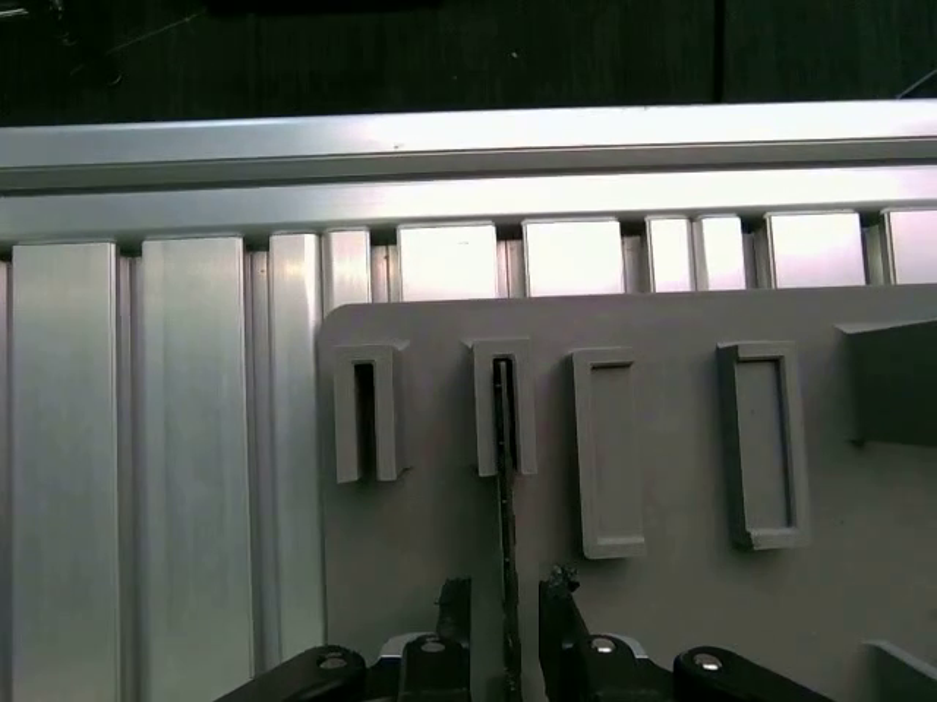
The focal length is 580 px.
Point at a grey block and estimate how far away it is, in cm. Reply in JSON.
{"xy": [759, 376], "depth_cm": 16.7}
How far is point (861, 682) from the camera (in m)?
0.171
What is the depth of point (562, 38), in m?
1.053
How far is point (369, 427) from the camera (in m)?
0.154
